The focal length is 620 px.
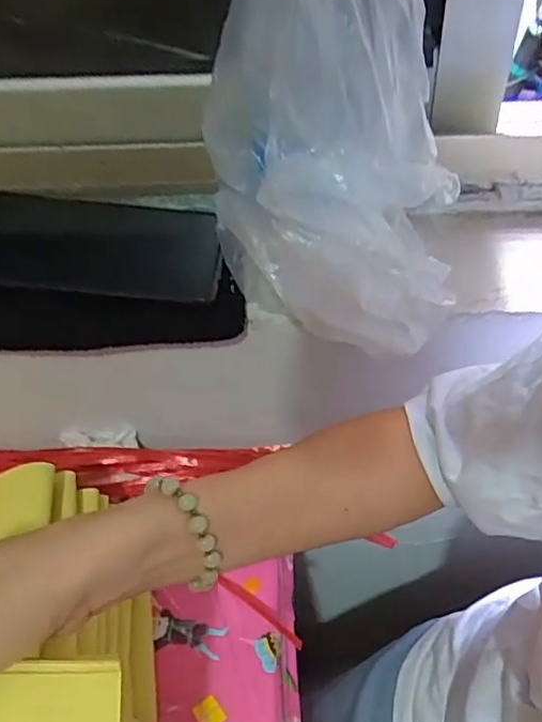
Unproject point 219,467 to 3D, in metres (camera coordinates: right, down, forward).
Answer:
(-0.041, 0.090, 0.507)

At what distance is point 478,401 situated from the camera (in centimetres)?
33.0

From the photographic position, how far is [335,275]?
1.206ft

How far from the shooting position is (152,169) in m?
0.485

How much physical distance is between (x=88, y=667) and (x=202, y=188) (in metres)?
0.348

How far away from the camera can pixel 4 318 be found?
1.454 feet

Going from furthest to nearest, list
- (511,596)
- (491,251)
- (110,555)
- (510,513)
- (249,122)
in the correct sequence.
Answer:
(511,596) → (491,251) → (249,122) → (510,513) → (110,555)

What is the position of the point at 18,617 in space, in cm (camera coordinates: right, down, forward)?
(-9.5, 9.8, 23.3)

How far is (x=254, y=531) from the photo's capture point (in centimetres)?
30.7

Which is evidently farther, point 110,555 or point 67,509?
point 67,509

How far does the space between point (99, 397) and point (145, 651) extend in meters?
0.200

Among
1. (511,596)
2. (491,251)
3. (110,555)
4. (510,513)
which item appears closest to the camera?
(110,555)

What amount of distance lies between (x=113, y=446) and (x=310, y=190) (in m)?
0.287

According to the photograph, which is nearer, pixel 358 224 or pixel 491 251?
pixel 358 224

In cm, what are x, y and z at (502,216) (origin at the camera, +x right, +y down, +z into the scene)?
(18.1, -10.8, 49.0)

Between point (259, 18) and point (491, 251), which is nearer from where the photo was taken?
point (259, 18)

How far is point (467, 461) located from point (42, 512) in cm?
29.0

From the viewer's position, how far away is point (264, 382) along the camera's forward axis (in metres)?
0.492

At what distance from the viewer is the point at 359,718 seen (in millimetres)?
526

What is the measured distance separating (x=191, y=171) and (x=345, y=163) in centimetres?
16.6

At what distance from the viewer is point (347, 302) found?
0.378 meters

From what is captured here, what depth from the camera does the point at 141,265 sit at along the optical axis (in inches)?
23.44

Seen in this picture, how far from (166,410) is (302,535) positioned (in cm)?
23.2
